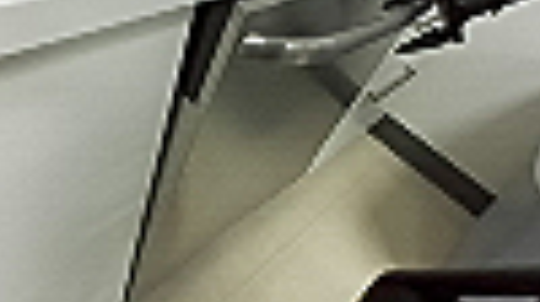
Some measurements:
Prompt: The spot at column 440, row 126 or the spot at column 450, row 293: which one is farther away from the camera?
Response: the spot at column 440, row 126

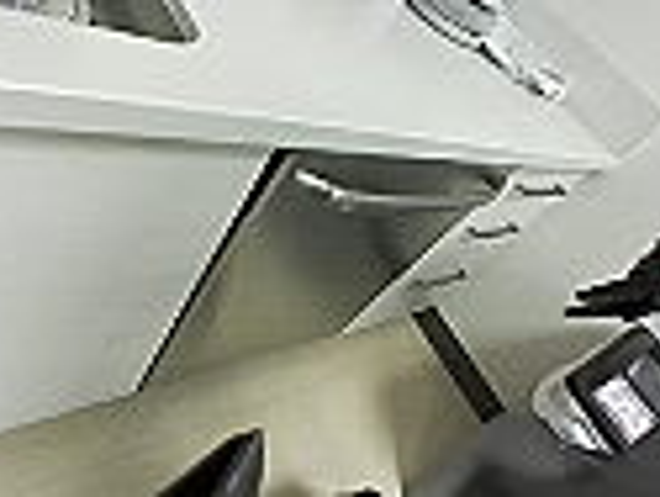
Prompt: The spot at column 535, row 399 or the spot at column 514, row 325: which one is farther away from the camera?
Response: the spot at column 514, row 325

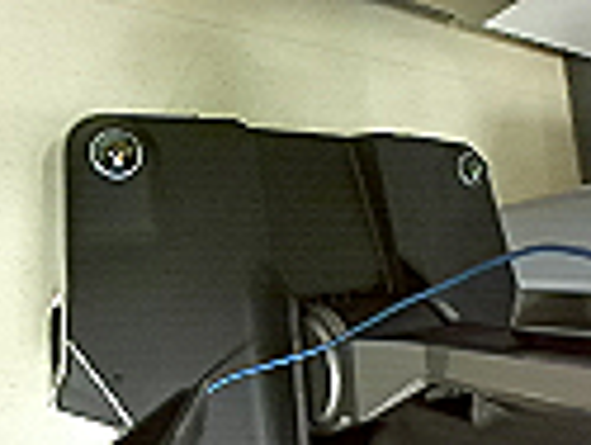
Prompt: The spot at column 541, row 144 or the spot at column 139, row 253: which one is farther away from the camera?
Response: the spot at column 541, row 144

